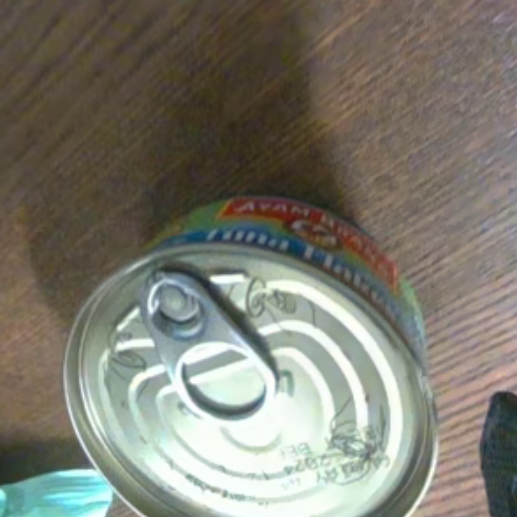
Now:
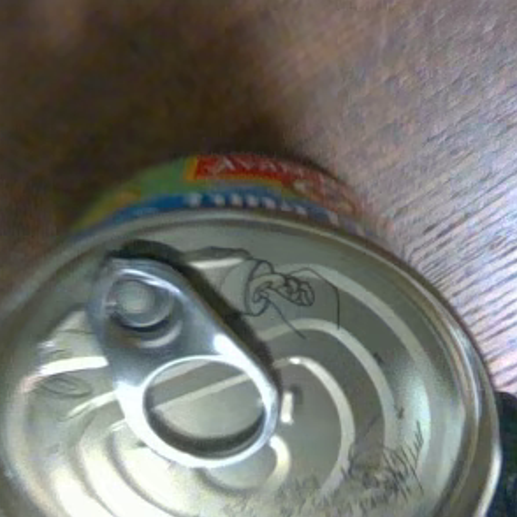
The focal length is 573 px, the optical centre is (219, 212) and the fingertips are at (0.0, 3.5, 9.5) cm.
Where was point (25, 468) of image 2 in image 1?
[104, 418]
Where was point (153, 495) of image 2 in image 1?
[191, 445]
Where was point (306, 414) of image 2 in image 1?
[297, 393]
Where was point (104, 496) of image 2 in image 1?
[158, 443]
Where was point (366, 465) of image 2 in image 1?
[344, 436]
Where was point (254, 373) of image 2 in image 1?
[255, 359]
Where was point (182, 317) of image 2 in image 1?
[204, 315]
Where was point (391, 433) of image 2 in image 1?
[361, 413]
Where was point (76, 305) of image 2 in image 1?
[135, 302]
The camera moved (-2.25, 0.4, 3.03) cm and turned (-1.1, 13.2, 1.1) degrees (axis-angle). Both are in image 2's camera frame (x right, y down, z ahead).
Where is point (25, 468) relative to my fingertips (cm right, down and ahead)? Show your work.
Match in image 1: (104, 418)
Lens distortion: small
Corrected for the turn = (104, 418) rotated by (1.1, -13.2, -1.1) degrees = (-37, 424)
Shift in x = -37 − 25 = -62 px
Pixels from centre = -37 − 219 = -256 px
Depth = (focal length × move right − pixels from centre × move ahead) / shift = (573 × (-2.25) − (-256) × 3.03) / (-62) = (-1289.25 − (-775.68)) / (-62) = -513.57 / (-62) = 8.3 cm
Right of the camera = (x − centre x) × depth / focal length = (25 − 219) × 8.3 / 573 = -2.8 cm
Down from the camera = (y − centre y) × depth / focal length = (468 − 212) × 8.3 / 573 = 3.7 cm
From the fingertips = (right, down, depth) − fingertips = (-2.8, 3.7, 8.3) − (0.0, 3.5, 9.5) = (-2.8, 0.2, -1.2) cm
Between the fingers? maybe
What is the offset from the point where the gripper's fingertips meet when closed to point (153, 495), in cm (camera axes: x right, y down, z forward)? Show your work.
Match in image 1: (191, 445)
Lens distortion: small
Corrected for the turn = (191, 445) rotated by (1.1, -13.2, -1.1) degrees = (60, 443)
Shift in x = 60 − 153 = -93 px
Pixels from centre = 60 − 219 = -159 px
Depth = (focal length × move right − pixels from centre × move ahead) / shift = (573 × (-2.25) − (-159) × 3.03) / (-93) = (-1289.25 − (-481.77)) / (-93) = -807.48 / (-93) = 8.7 cm
Right of the camera = (x − centre x) × depth / focal length = (153 − 219) × 8.7 / 573 = -1.0 cm
Down from the camera = (y − centre y) × depth / focal length = (495 − 212) × 8.7 / 573 = 4.3 cm
From the fingertips = (right, down, depth) − fingertips = (-1.0, 4.3, 8.7) − (0.0, 3.5, 9.5) = (-1.0, 0.8, -0.8) cm
Between the fingers? yes
